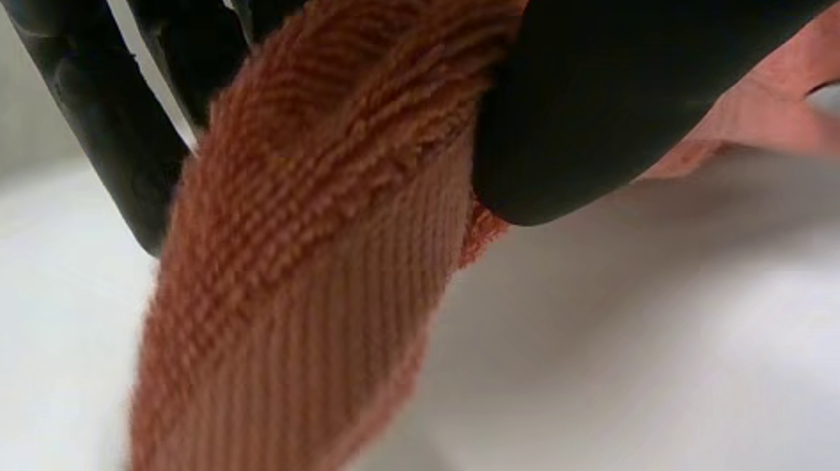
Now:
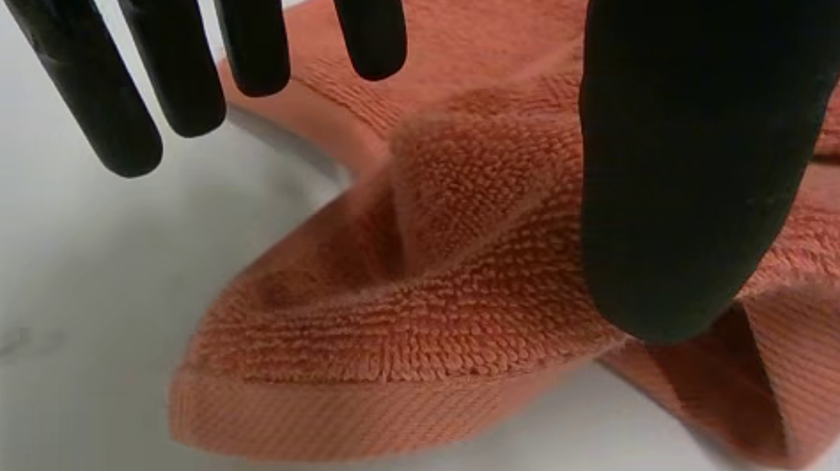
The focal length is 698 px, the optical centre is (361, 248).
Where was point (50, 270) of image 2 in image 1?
out of view
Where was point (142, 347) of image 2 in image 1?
out of view
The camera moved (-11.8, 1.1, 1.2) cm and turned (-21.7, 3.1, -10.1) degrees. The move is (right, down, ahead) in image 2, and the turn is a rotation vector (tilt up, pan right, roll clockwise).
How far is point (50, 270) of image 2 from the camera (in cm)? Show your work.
Same point in image 1: out of view, so can't triangulate
Estimated depth ≈ 19.4 cm
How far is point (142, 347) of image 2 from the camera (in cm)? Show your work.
Same point in image 1: out of view, so can't triangulate
Estimated depth ≈ 17.3 cm
